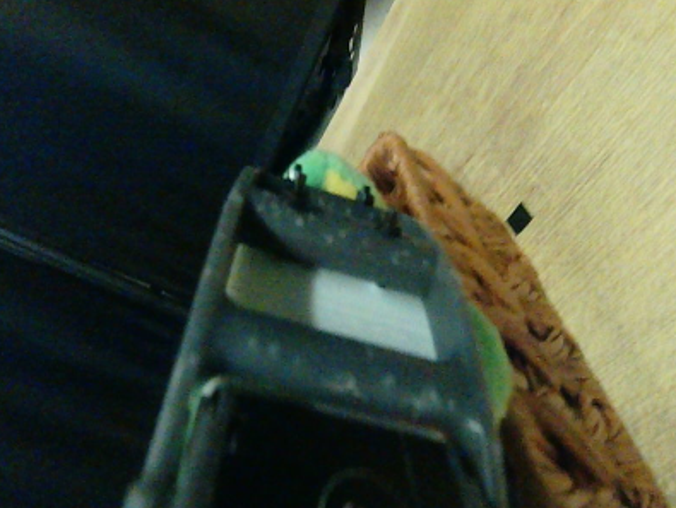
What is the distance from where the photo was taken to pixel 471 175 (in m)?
0.29

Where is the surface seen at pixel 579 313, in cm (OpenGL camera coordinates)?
(9.2, -2.3, -20.7)

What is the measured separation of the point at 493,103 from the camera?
0.29 m

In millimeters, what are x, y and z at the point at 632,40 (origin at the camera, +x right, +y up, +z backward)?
(124, 91, -217)

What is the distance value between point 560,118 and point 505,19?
0.10 meters

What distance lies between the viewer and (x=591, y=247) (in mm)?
209

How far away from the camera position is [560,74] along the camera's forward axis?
0.25 meters

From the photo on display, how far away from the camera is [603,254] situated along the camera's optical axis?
0.20 meters

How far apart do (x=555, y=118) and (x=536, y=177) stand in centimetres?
2.9

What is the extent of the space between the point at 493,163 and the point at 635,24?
0.09m

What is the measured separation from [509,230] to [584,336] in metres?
0.06

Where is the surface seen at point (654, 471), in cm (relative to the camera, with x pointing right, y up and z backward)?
(9.6, -6.6, -16.9)

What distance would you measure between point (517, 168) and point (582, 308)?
0.08 m

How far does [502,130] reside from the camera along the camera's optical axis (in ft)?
0.91

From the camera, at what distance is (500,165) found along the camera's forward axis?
0.27 metres

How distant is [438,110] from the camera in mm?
339

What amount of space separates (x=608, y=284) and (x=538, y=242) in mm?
41

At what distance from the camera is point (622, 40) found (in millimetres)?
221
